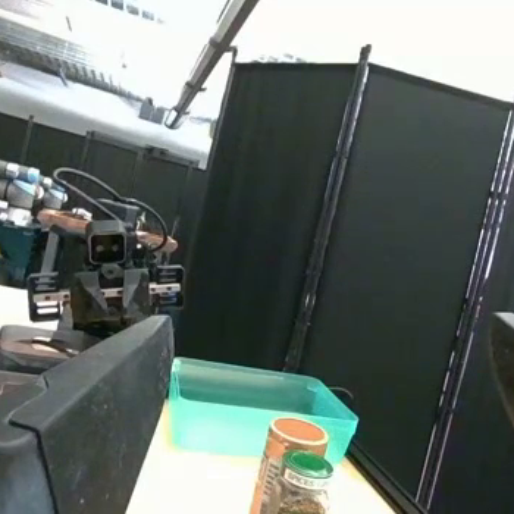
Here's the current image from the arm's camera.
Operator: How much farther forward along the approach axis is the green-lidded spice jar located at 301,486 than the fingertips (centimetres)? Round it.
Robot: 19 centimetres.
